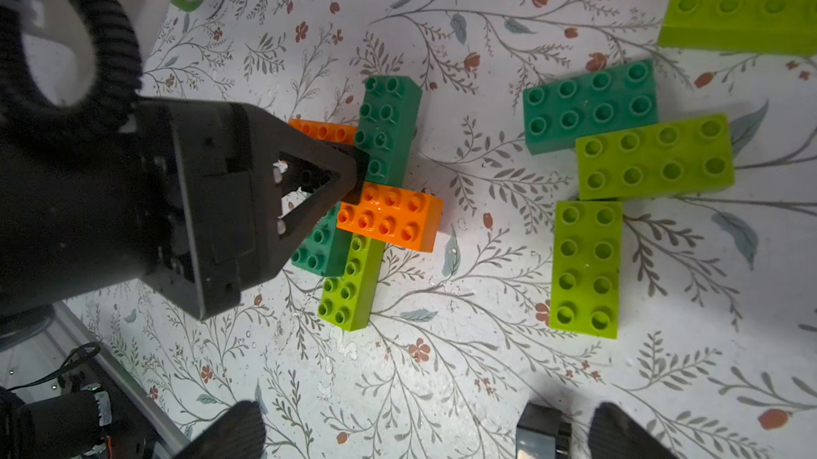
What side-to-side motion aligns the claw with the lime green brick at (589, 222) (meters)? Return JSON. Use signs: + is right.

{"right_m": 0.082}

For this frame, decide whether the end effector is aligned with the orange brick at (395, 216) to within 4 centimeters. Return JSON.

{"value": true}

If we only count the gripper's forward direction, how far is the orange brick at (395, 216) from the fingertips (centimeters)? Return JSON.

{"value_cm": 12.9}

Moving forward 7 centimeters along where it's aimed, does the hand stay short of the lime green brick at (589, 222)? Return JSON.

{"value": true}

